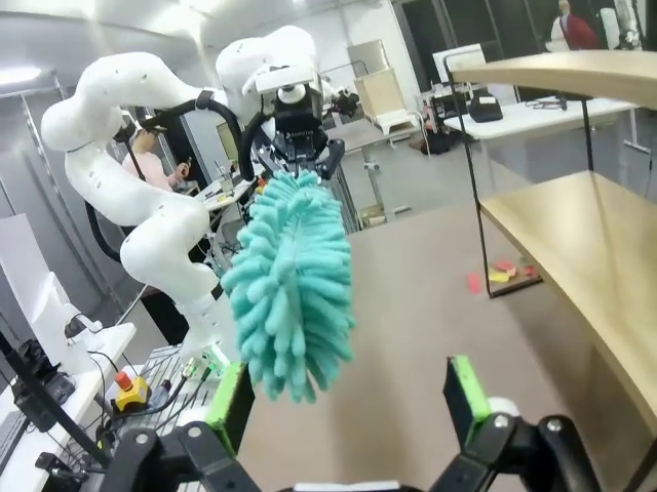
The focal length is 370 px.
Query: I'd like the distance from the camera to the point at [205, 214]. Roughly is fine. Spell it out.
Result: Seventy-eight centimetres
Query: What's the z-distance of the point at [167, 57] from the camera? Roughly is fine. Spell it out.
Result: Four hundred twenty-five centimetres
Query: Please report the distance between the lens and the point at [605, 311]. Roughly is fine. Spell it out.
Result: Twenty-three centimetres
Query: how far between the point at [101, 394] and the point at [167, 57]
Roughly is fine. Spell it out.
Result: Four hundred ninety-five centimetres
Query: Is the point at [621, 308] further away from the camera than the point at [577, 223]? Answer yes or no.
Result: No
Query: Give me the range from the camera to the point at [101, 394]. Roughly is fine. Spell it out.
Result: Seventy-six centimetres
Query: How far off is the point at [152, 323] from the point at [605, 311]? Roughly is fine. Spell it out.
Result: Three hundred thirty-two centimetres
